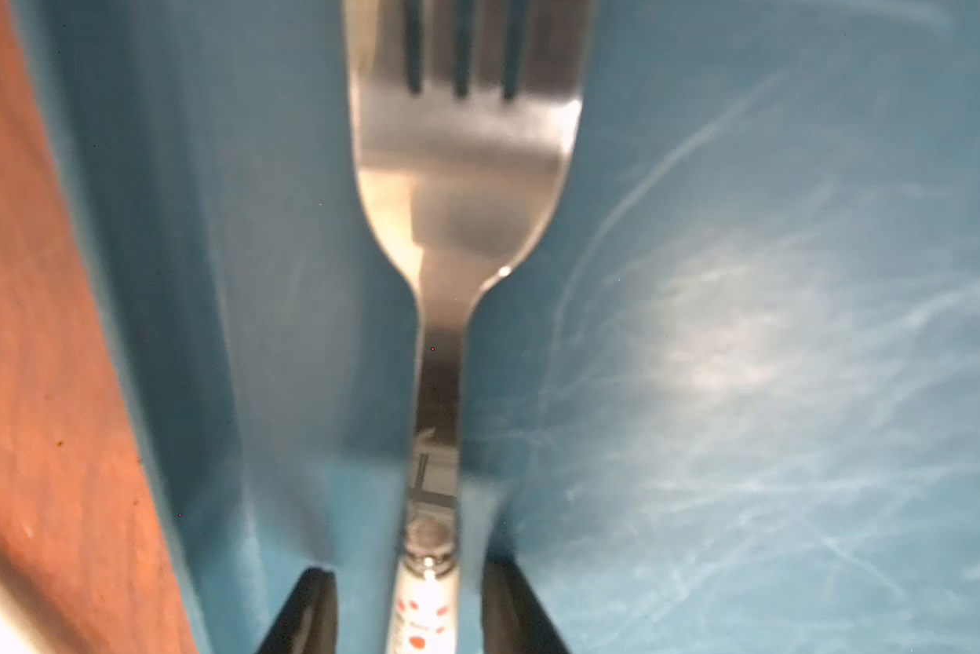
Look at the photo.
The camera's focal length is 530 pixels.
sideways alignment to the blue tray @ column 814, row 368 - Right: 1.9 in
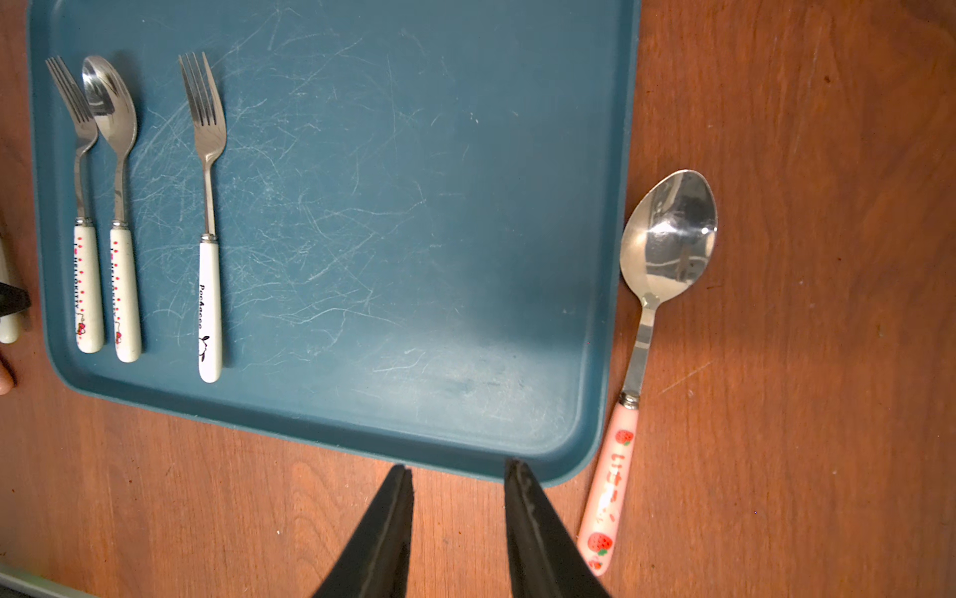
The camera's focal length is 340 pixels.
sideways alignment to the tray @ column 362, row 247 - Left: 2.2 in
